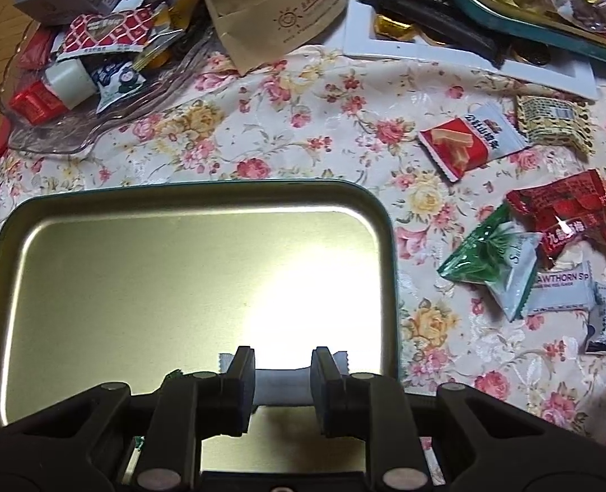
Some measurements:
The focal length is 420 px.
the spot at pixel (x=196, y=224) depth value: 291mm
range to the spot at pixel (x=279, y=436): 242mm
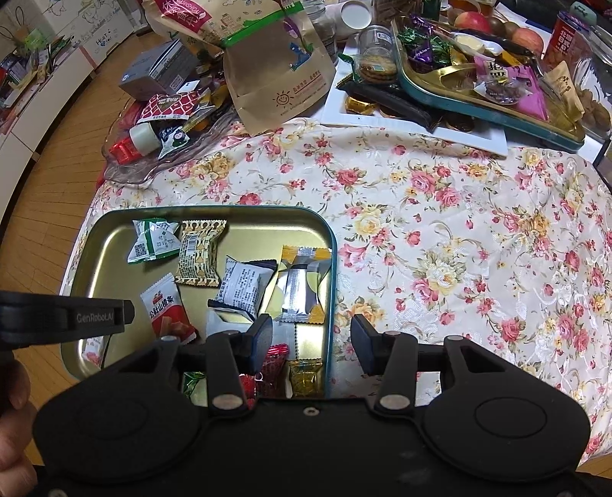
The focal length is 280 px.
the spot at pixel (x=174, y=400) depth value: 52mm
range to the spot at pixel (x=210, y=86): 345mm
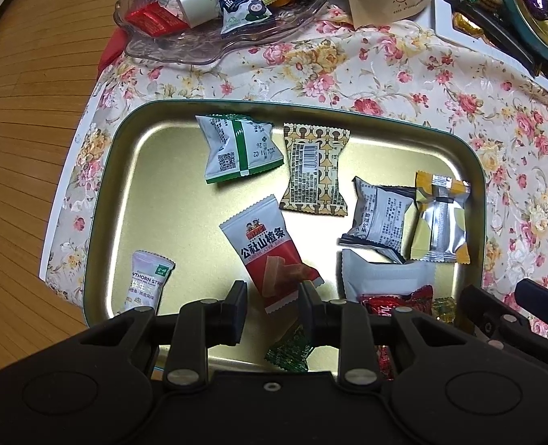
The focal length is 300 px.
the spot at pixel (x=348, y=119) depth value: 215mm
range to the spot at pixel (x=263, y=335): 217mm
